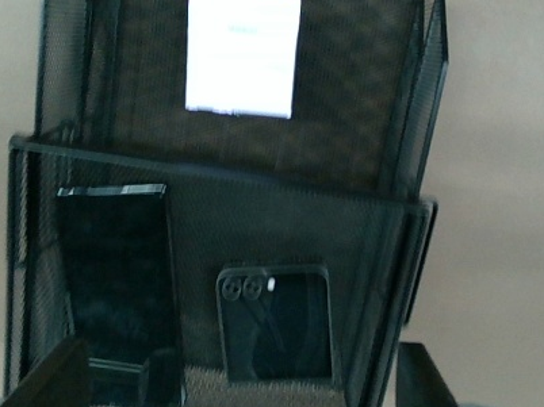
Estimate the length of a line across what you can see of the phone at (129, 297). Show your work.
Actual size ≈ 7.5 cm
Opposite edges: (70, 303), (173, 294)
Size in pixels = √((173 − 70)² + (303 − 294)²) = 103 px
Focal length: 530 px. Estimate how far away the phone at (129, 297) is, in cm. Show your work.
Depth = focal length × actual size ÷ size in pixels = 530 × 7.5 ÷ 103 = 38.6 cm
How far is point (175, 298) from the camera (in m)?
0.369
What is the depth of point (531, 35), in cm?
42.4
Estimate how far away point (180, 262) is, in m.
0.461
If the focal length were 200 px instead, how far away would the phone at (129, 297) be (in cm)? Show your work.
Depth = focal length × actual size ÷ size in pixels = 200 × 7.5 ÷ 103 = 14.6 cm
